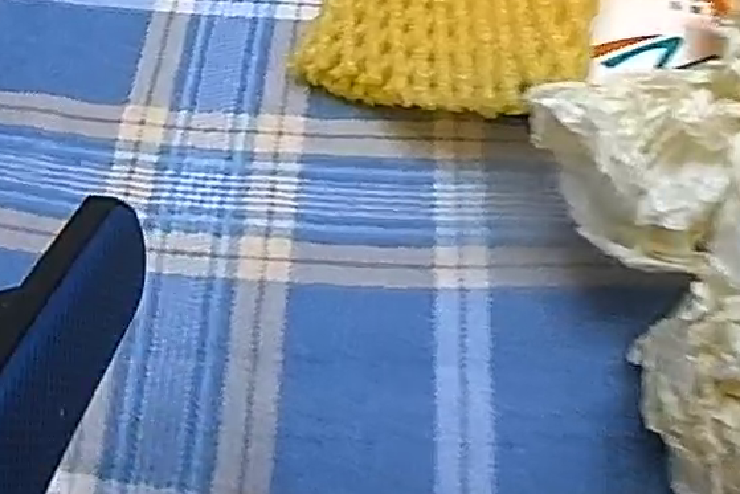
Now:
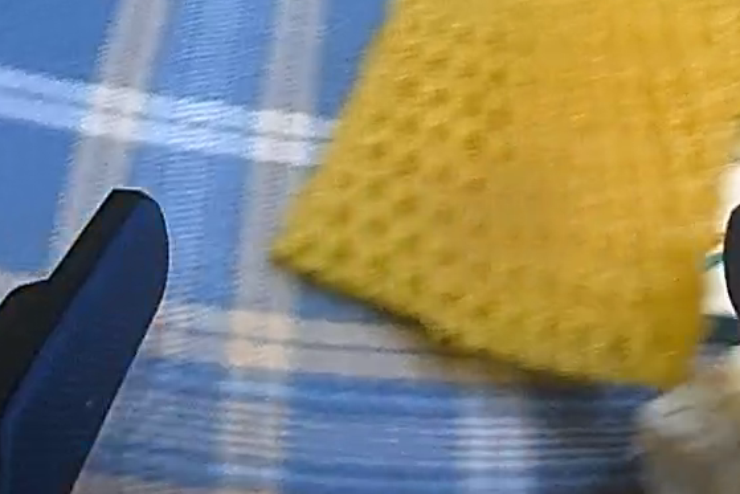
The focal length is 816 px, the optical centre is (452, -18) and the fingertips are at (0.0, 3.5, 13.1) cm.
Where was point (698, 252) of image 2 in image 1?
[587, 26]
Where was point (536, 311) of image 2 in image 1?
[474, 77]
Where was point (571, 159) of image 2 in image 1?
out of view
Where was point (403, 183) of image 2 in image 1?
[379, 9]
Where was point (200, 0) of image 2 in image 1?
out of view
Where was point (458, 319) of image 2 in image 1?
[417, 88]
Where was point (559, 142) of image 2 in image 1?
out of view
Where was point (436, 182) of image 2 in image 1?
[403, 6]
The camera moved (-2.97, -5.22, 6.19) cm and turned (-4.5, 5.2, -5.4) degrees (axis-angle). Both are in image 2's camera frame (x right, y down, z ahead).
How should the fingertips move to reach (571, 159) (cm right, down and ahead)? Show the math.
Match in image 1: out of view, so can't triangulate
Estimated depth ≈ 14.5 cm
Right of the camera = (x - centre x) · depth / focal length = (571 - 452) · 14.5 / 816 = 2.1 cm
Down from the camera = (y - centre y) · depth / focal length = (159 - (-18)) · 14.5 / 816 = 3.1 cm
Offset = (right, down, depth) - fingertips = (2.1, 3.1, 14.5) - (0.0, 3.5, 13.1) = (2.1, -0.4, 1.4) cm
Would closing now pinch that exact spot? maybe
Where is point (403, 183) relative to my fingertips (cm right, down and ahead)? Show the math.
Match in image 1: (379, 9)
Lens distortion: small
With the camera's turn undone = (379, 9) rotated by (4.5, -5.2, 5.4) degrees = (304, -66)
Parallax in y = -66 - 183 = -249 px
Pixels from centre = -66 - (-18) = -48 px
Depth = (focal length · move down - pixels from centre · move ahead) / parallax = (816 · (-5.22) - (-48) · 6.19) / (-249) = (-4259.52 - (-297.12)) / (-249) = -3962.4 / (-249) = 15.9 cm
Right of the camera = (x - centre x) · depth / focal length = (403 - 452) · 15.9 / 816 = -1.0 cm
Down from the camera = (y - centre y) · depth / focal length = (183 - (-18)) · 15.9 / 816 = 3.9 cm
Offset = (right, down, depth) - fingertips = (-1.0, 3.9, 15.9) - (0.0, 3.5, 13.1) = (-1.0, 0.4, 2.8) cm
Would closing now pinch that exact spot? no
